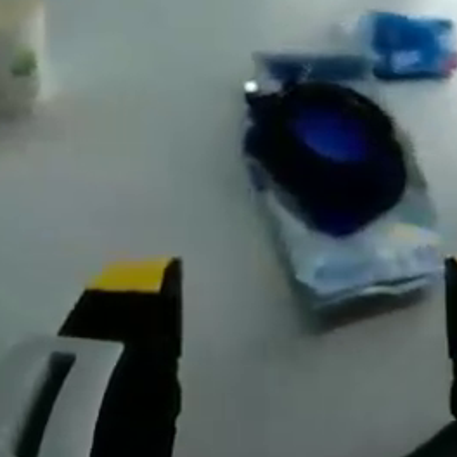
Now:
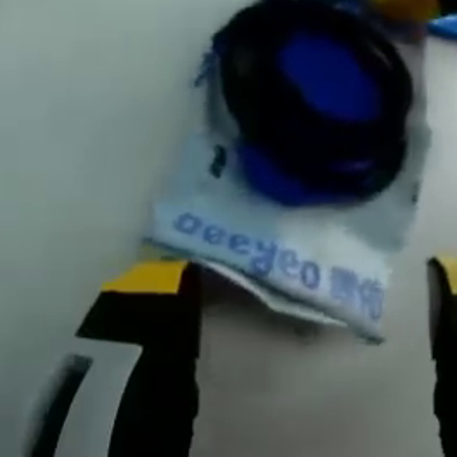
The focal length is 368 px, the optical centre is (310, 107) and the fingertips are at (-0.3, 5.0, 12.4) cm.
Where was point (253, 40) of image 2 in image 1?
[274, 121]
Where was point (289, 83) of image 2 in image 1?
[310, 148]
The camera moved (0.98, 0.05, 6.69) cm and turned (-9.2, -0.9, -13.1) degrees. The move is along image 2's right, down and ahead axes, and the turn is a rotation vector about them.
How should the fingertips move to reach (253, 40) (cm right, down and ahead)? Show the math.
Match in image 1: (274, 121)
Lens distortion: small
Corrected for the turn = (274, 121) rotated by (9.2, 0.9, 13.1) degrees = (284, 54)
Parallax in x = 284 - 253 = 31 px
Pixels from centre = 284 - 310 = -26 px
Depth = (focal length * move right - pixels from centre * move ahead) / parallax = (368 * 0.98 - (-26) * 6.69) / 31 = (360.64 - (-173.94)) / 31 = 534.58 / 31 = 17.2 cm
Right of the camera = (x - centre x) * depth / focal length = (253 - 310) * 17.2 / 368 = -2.7 cm
Down from the camera = (y - centre y) * depth / focal length = (40 - 107) * 17.2 / 368 = -3.1 cm
From the fingertips = (right, down, depth) - fingertips = (-2.7, -3.1, 17.2) - (-0.3, 5.0, 12.4) = (-2.4, -8.1, 4.8) cm
Would the fingertips close on that exact spot? no
